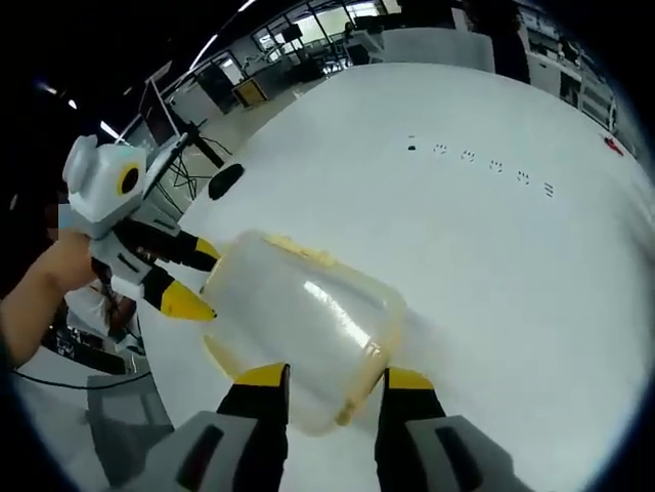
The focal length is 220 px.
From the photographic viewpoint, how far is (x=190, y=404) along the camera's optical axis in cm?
22.3

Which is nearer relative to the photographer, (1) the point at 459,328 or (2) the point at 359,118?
(1) the point at 459,328

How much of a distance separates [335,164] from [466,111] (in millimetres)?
256

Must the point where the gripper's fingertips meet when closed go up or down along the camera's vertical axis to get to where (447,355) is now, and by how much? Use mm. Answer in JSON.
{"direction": "down", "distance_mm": 22}

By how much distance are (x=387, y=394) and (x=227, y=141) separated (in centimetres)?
307.9

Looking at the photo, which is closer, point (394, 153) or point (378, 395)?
point (378, 395)

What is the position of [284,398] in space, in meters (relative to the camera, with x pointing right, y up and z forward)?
(-0.019, -0.056, 0.075)

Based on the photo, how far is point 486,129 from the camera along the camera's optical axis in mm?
215

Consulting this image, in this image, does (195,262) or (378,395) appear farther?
(195,262)

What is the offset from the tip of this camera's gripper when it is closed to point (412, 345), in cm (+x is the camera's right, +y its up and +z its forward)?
(5.9, -1.6, 3.5)

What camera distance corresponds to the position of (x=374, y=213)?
0.760ft

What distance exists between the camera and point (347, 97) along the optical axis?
39.6 cm

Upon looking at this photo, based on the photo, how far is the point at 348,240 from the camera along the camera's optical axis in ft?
0.759

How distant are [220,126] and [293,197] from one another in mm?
3727

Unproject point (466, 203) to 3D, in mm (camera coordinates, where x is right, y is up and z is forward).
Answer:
(146, 61, 191)

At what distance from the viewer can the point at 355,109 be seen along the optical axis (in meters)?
0.355

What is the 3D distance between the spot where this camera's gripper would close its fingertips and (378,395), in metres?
0.066

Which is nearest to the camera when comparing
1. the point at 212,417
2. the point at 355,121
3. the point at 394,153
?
the point at 212,417

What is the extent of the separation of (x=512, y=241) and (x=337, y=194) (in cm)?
21.3

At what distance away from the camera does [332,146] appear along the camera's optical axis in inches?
12.60

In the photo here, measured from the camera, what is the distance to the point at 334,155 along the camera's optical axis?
30.7cm

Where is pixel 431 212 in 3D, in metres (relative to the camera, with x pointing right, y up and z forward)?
(0.106, 0.050, 0.204)

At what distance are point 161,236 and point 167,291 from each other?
0.073m

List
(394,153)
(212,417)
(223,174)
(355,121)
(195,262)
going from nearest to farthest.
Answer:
(212,417), (195,262), (394,153), (355,121), (223,174)

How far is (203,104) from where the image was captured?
278.6cm

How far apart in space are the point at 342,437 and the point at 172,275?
43.6 centimetres

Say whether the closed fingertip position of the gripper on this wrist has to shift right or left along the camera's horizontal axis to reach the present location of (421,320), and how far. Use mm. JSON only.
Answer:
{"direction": "right", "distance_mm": 67}
